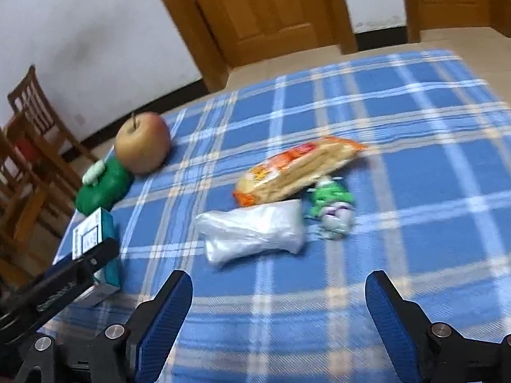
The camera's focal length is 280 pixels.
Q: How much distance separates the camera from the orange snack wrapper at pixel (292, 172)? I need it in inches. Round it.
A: Roughly 8 in from the viewpoint.
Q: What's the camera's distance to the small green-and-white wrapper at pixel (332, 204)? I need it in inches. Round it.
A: The camera is 7 in from the small green-and-white wrapper at pixel (332, 204).
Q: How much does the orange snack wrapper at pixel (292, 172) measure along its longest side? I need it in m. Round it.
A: About 0.10 m, I think.
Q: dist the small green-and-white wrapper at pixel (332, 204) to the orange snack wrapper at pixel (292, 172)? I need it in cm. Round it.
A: The distance is about 4 cm.
